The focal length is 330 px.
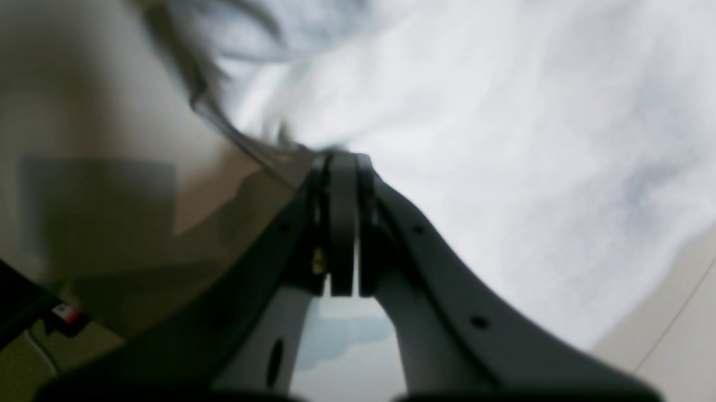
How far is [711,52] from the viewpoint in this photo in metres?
0.18

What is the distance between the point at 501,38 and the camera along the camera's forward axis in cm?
14.7

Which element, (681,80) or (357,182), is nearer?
(357,182)

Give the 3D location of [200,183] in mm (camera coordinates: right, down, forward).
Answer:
(-60, -7, 125)

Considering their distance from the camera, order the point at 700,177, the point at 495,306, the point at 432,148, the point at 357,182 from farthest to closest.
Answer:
the point at 700,177 > the point at 432,148 > the point at 357,182 > the point at 495,306

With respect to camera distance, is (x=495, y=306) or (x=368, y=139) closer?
(x=495, y=306)

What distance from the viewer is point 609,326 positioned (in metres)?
0.19

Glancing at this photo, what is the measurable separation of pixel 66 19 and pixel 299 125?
8.4 centimetres

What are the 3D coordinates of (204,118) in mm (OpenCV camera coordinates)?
(-57, -31, 122)

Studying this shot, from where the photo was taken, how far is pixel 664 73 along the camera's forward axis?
6.87 inches

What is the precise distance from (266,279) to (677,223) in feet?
0.78

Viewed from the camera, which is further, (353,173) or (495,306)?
(353,173)

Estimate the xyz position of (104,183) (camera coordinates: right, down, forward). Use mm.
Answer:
(-92, -6, 117)

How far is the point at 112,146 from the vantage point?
11.6cm

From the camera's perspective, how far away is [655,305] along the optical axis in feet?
0.65

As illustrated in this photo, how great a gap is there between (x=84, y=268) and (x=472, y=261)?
0.16 metres

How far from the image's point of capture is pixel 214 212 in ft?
0.42

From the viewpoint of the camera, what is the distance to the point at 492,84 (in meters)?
0.15

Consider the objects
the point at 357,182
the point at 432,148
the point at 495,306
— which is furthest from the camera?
the point at 432,148

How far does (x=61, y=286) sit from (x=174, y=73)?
0.291ft

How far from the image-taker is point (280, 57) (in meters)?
0.11

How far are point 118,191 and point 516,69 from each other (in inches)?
6.78

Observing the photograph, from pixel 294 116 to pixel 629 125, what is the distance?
0.17 metres
